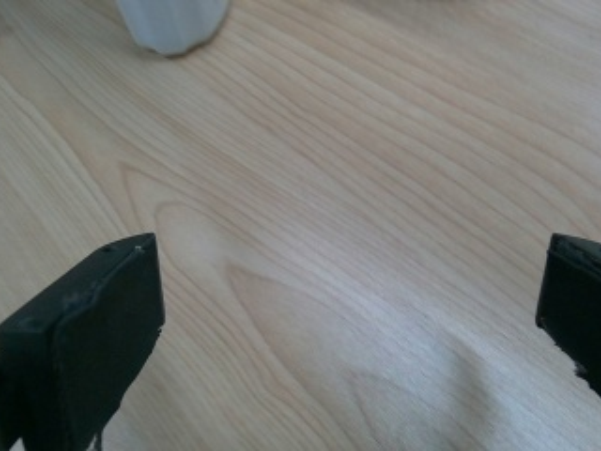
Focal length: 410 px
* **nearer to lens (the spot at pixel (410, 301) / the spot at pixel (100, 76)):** the spot at pixel (410, 301)
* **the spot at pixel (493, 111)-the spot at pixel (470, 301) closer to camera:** the spot at pixel (470, 301)
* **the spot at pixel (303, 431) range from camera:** 11.9 cm
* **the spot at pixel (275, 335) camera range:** 13.5 cm
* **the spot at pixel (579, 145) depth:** 16.2 cm
